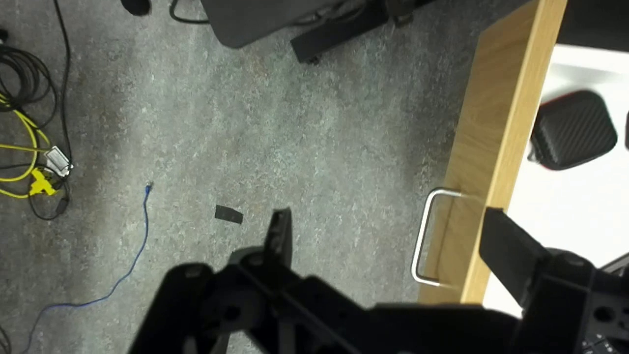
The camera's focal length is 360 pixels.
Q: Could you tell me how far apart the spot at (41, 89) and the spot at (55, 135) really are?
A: 16.3 cm
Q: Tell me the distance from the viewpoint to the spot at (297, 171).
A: 118.2 cm
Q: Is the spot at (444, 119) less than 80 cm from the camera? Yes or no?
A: no
